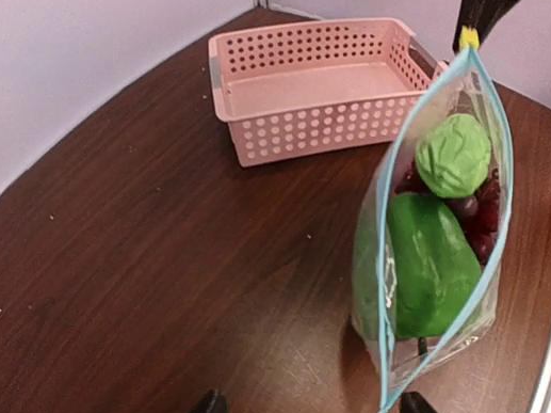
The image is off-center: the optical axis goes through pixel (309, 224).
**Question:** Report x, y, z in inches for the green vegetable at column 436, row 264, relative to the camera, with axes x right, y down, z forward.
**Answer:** [2.5, 0.8, 6.9]

